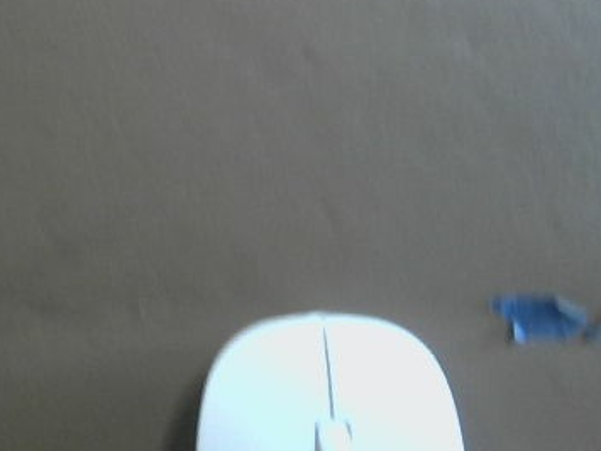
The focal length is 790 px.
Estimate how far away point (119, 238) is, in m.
0.180
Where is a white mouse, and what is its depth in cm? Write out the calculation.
Location: (329, 419)
Endpoints: (200, 414), (456, 414)
Span in pixels = 456 − 200 = 256 px
Physical span ≈ 5.3 cm
Depth = focal length × physical span / span in pixels = 790 × 5.3 / 256 = 16.4 cm
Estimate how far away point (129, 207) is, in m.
0.180
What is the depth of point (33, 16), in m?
0.183
